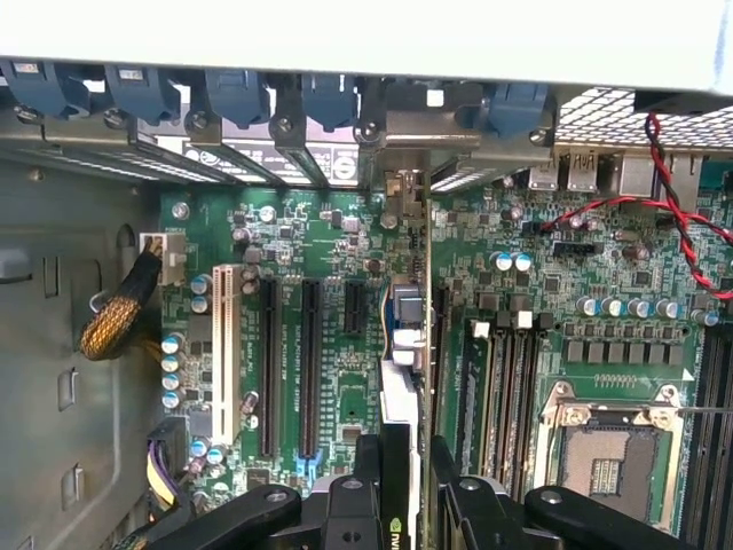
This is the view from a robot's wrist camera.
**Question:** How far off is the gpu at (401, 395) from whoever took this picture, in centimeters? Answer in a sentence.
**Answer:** The distance from the camera to the gpu at (401, 395) is 12.8 cm.

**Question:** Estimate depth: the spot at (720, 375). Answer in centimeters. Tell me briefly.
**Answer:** The spot at (720, 375) is at a depth of 22.7 cm.

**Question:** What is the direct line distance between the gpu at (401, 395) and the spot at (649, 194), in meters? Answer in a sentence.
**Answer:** The segment joining the gpu at (401, 395) and the spot at (649, 194) has a length of 0.147 m.

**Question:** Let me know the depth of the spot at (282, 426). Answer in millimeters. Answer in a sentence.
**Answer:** From where the picture was taken, the spot at (282, 426) is about 229 mm away.

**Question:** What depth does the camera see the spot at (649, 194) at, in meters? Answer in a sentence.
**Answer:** The camera sees the spot at (649, 194) at a depth of 0.192 m.

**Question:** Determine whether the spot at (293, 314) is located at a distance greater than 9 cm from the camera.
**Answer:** yes

